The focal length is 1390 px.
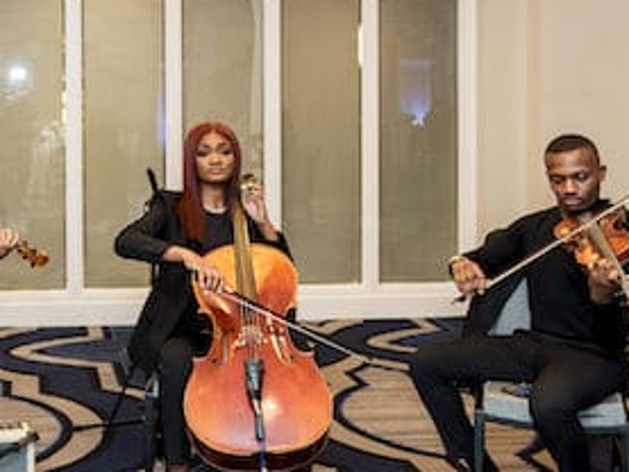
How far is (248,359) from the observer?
3.58 m

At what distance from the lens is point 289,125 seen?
811 cm

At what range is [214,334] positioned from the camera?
12.3 ft

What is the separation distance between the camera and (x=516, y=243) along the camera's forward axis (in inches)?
165

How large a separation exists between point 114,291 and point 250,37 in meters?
1.65

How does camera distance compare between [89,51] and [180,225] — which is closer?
[180,225]

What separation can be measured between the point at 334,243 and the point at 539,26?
1722 millimetres

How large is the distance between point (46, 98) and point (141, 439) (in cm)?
351

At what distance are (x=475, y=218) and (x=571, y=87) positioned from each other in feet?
3.27

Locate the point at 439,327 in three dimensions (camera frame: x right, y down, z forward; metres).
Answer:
(0.69, 0.50, 7.63)

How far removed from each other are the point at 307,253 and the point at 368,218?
41 cm

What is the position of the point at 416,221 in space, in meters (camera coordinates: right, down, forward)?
(0.60, -0.09, 8.18)

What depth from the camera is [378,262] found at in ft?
26.7

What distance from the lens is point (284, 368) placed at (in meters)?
3.58

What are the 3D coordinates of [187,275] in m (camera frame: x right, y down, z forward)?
(-0.37, 0.12, 4.16)

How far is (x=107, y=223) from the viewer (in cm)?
811

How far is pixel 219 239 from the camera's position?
422 cm

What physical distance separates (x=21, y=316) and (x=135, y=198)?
0.92 m

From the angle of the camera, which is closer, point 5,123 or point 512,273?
point 512,273

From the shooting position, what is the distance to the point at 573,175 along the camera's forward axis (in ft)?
12.8

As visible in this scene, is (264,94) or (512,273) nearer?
(512,273)
